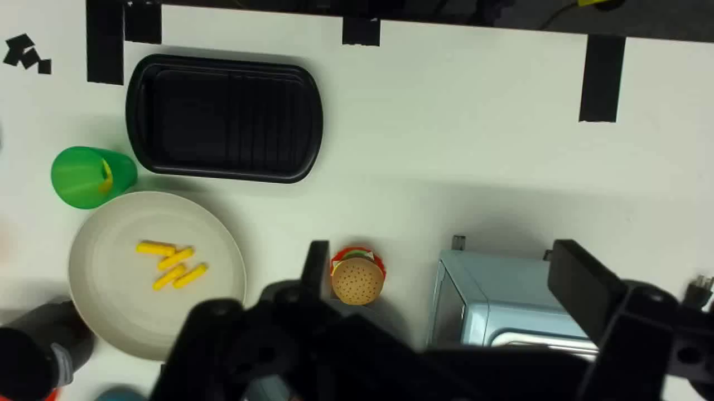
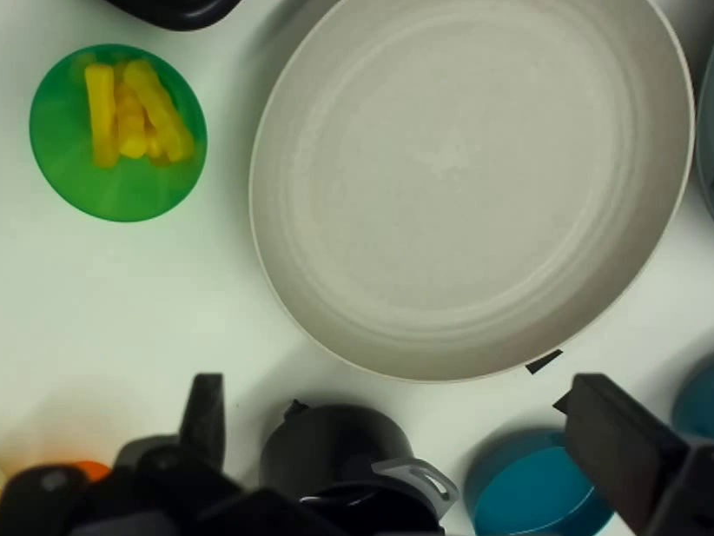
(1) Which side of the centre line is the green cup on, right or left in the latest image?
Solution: left
